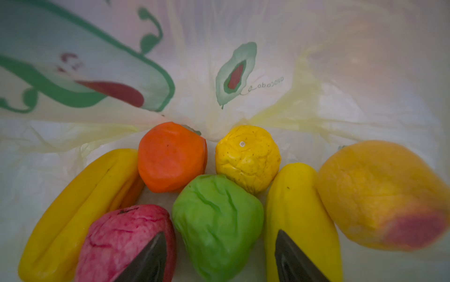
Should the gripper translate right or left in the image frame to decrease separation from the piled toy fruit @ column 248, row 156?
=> Right.
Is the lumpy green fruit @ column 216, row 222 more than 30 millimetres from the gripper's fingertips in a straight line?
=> Nope.
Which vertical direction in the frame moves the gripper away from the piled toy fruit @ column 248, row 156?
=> Down.
